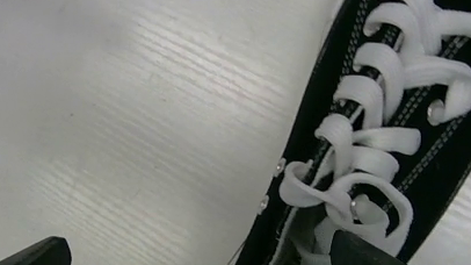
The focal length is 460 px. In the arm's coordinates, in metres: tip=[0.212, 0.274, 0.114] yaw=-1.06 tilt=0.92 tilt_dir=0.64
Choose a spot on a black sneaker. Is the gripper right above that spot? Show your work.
Black sneaker: pixel (429, 48)
Going straight down, the gripper lands at: (234, 228)
Error right in the image ≈ 0.086 m
Error up in the image ≈ 0.073 m
Image right, in the arm's axes = (cos(yaw), sin(yaw)) = (cos(-1.06), sin(-1.06)) = (0.489, -0.872)
Image up, in the arm's axes = (-sin(yaw), cos(yaw)) = (0.872, 0.489)
Move = error right * image right + error up * image up = 0.086 * (0.489, -0.872) + 0.073 * (0.872, 0.489) = (0.106, -0.039) m
New position = tip + move = (0.212, 0.274) + (0.106, -0.039) = (0.318, 0.235) m
Length of the move = sqrt(0.106^2 + (-0.039)^2) = 0.113 m
Lined up (within 0.02 m)? 0.113 >= 0.02, so no
